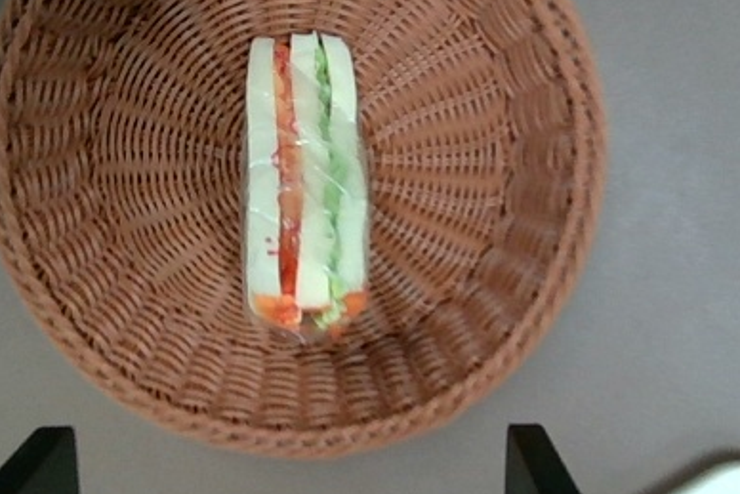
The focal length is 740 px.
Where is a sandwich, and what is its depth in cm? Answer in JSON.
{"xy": [308, 197], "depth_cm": 29.8}
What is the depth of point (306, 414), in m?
0.377
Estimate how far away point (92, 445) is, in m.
0.432
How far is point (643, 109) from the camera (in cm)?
38.6
